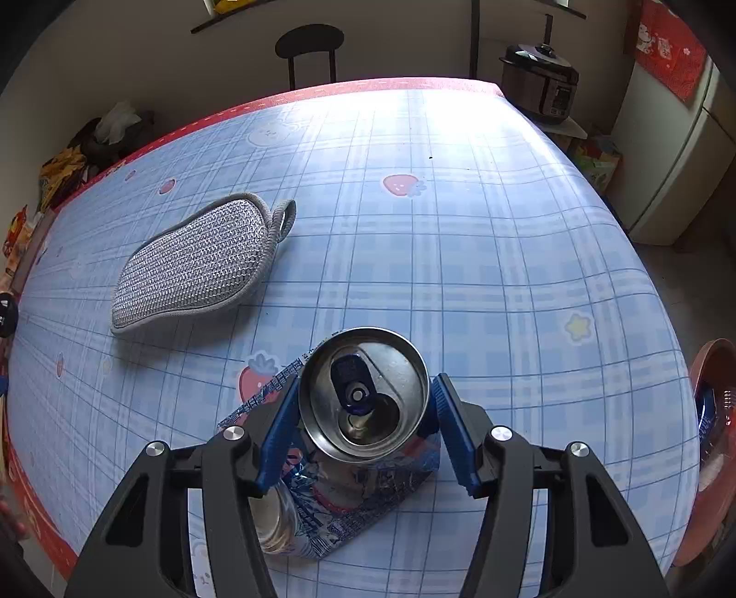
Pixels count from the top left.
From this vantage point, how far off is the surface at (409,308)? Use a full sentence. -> From the lens, the surface at (409,308) is about 5.9 inches away.
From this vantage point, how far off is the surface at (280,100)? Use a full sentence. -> From the lens, the surface at (280,100) is about 11.7 inches away.
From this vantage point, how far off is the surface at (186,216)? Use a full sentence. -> From the lens, the surface at (186,216) is about 8.5 inches away.
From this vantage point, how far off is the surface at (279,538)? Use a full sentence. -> From the lens, the surface at (279,538) is about 3.5 inches away.
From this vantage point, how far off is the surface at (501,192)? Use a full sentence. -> From the lens, the surface at (501,192) is about 6.8 inches away.
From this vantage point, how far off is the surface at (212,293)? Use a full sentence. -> From the lens, the surface at (212,293) is about 6.0 inches away.
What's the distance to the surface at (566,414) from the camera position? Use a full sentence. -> By my estimate, the surface at (566,414) is 4.2 inches from the camera.
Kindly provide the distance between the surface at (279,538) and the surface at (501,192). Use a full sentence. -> The distance from the surface at (279,538) to the surface at (501,192) is 9.6 inches.
